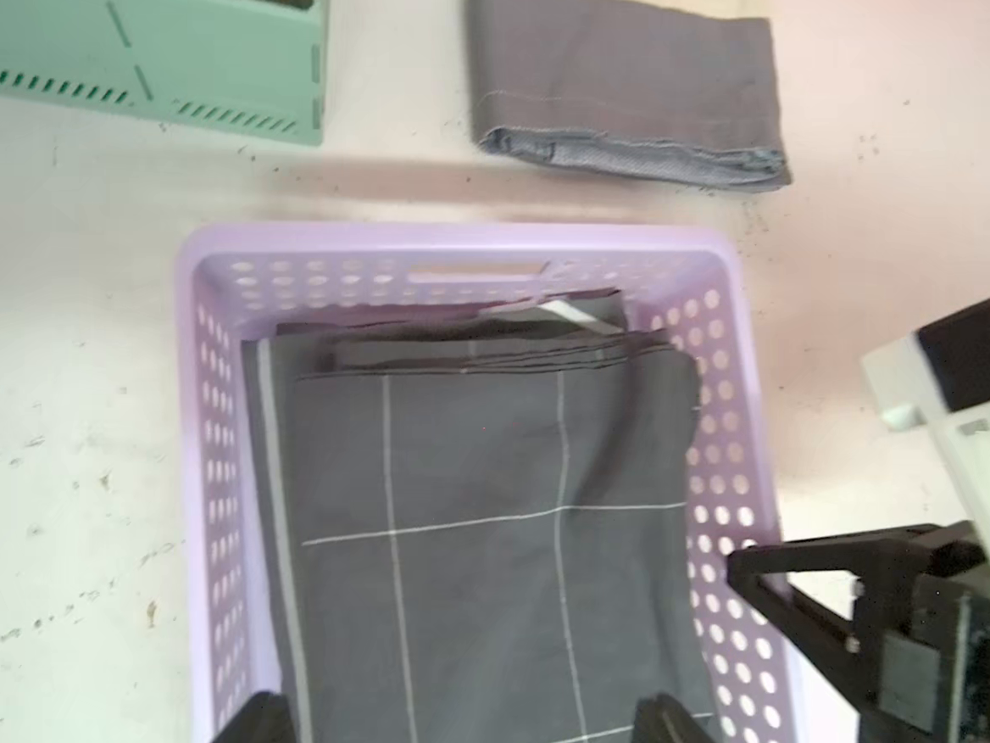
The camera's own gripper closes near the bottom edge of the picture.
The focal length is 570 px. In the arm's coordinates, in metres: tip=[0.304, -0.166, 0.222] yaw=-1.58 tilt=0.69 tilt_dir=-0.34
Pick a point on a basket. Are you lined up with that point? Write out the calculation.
Basket: at (258, 274)
Spot straight below the gripper: (361, 593)
Error right in the picture ≈ -0.050 m
Error up in the picture ≈ 0.132 m
Picture right, in the arm's axes = (cos(yaw), sin(yaw)) = (cos(-1.58), sin(-1.58)) = (-0.009, -1.000)
Picture up, in the arm's axes = (-sin(yaw), cos(yaw)) = (1.000, -0.009)
Move = error right × picture right + error up × picture up = -0.050 × (-0.009, -1.000) + 0.132 × (1.000, -0.009) = (0.132, 0.049) m
New position = tip + move = (0.304, -0.166) + (0.132, 0.049) = (0.436, -0.117) m
Distance to move = √(0.132² + 0.049²) = 0.141 m
Lined up (within 0.02 m)? 0.141 ≥ 0.02, so no
